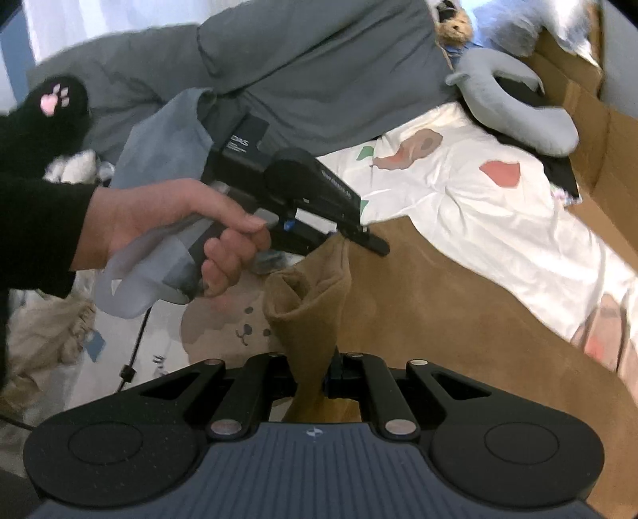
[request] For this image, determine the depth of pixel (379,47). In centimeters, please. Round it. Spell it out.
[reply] Forty-six centimetres
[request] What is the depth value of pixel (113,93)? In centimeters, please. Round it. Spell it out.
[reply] Forty-eight centimetres
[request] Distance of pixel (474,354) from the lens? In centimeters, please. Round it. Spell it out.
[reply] Twenty-six centimetres
